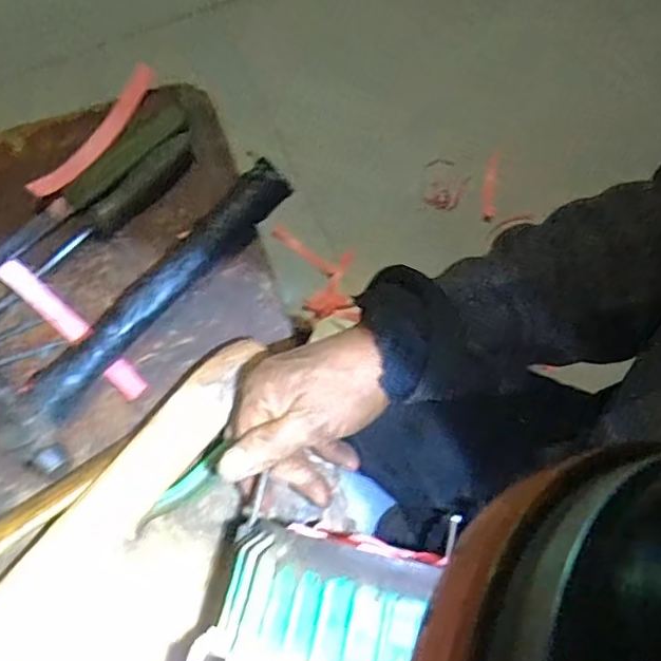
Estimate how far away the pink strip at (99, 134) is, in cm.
51.0
